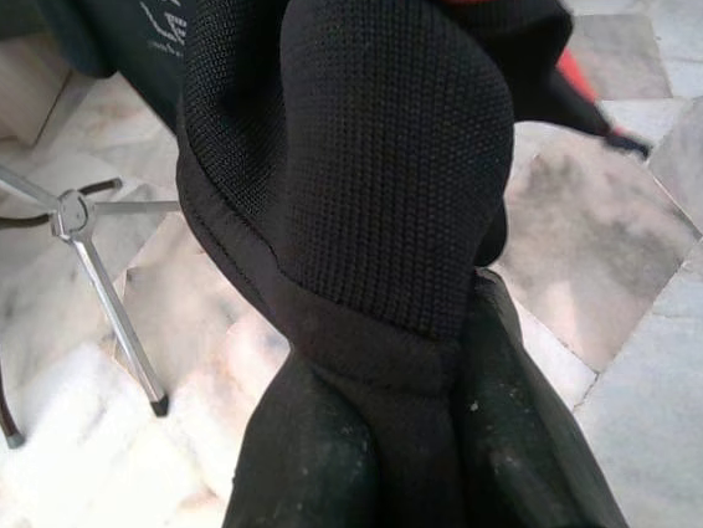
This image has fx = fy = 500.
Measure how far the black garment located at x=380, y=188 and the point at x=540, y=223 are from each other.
33.7in.
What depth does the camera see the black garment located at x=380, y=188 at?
2.3in.
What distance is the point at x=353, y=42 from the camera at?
2.3in.
